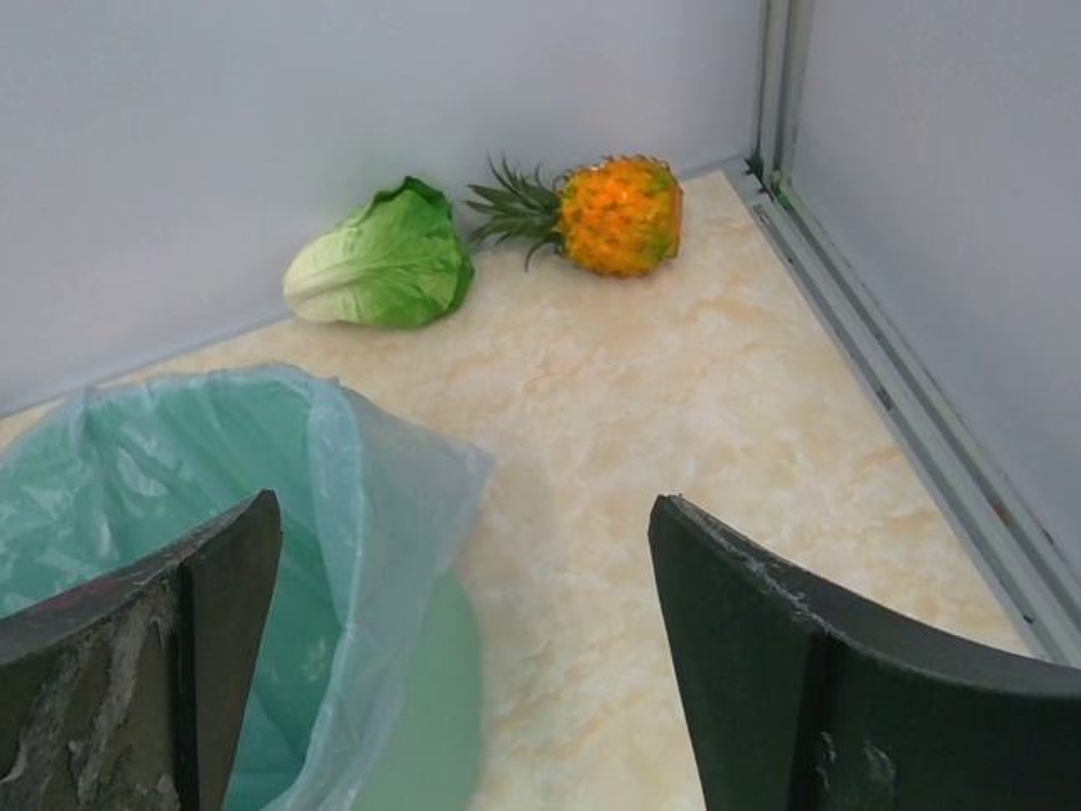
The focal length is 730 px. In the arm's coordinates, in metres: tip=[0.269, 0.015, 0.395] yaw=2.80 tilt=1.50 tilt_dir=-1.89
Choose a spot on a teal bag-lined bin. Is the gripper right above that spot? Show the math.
Teal bag-lined bin: at (152, 451)
Where the gripper would land: (635, 794)
Gap right in the picture ≈ -0.215 m
Gap up in the picture ≈ 0.140 m
Picture right, in the arm's axes = (cos(yaw), sin(yaw)) = (cos(2.80), sin(2.80)) = (-0.942, 0.335)
Picture up, in the arm's axes = (-sin(yaw), cos(yaw)) = (-0.335, -0.942)
Move = gap right * picture right + gap up * picture up = -0.215 * (-0.942, 0.335) + 0.140 * (-0.335, -0.942) = (0.156, -0.204) m
New position = tip + move = (0.269, 0.015) + (0.156, -0.204) = (0.425, -0.189) m
Length of the move = sqrt(0.156^2 + (-0.204)^2) = 0.257 m
Lined up (within 0.02 m)? 0.257 >= 0.02, so no
